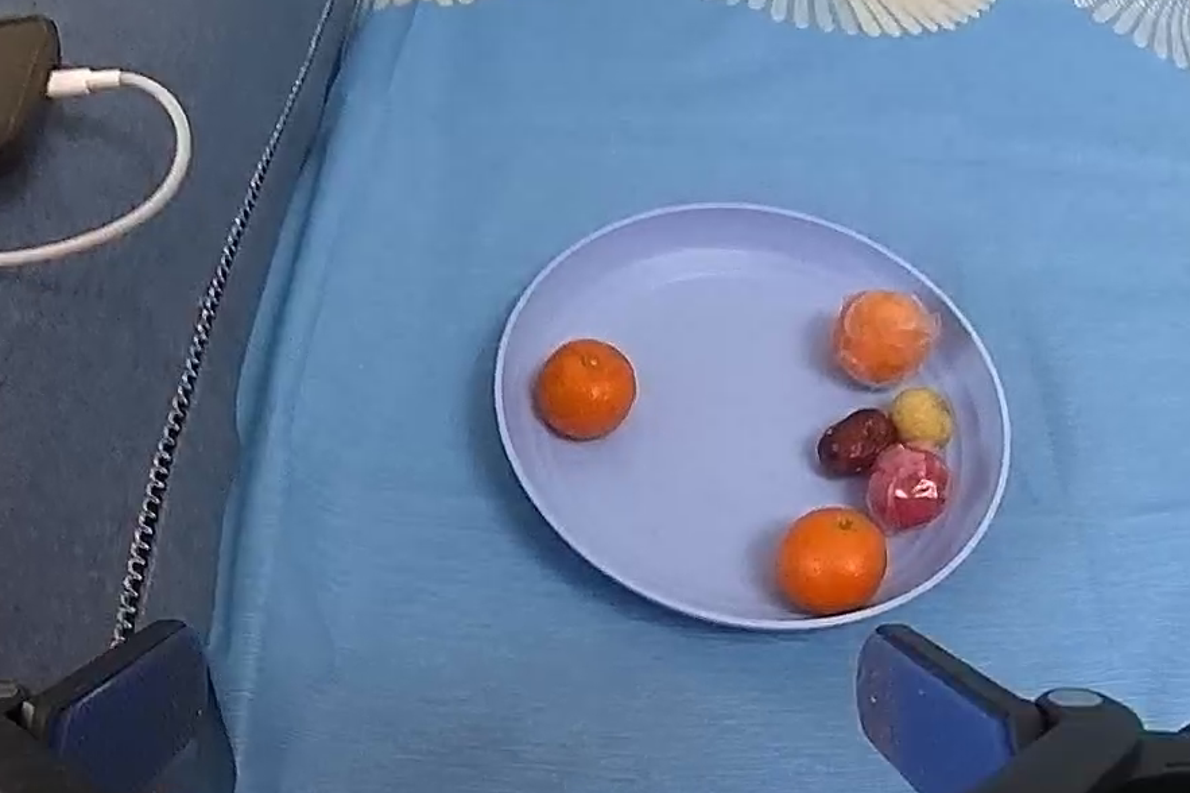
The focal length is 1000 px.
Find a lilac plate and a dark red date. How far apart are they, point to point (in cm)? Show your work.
Lilac plate: at (702, 327), depth ≈ 41.4 cm
Dark red date: at (853, 441), depth ≈ 36.1 cm
Offset across the image ≈ 6.7 cm
Depth offset = 41.4 − 36.1 = 5.3 cm
Total distance = √(offset across the image² + depth offset²) = √(6.7² + 5.3²) = 8.5 cm
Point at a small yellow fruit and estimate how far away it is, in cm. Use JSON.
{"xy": [921, 417], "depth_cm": 36.3}
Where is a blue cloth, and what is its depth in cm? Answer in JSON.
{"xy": [1174, 434], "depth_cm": 38.2}
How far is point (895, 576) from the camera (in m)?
0.33
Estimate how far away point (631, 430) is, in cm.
38.5
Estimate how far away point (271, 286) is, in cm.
42.6
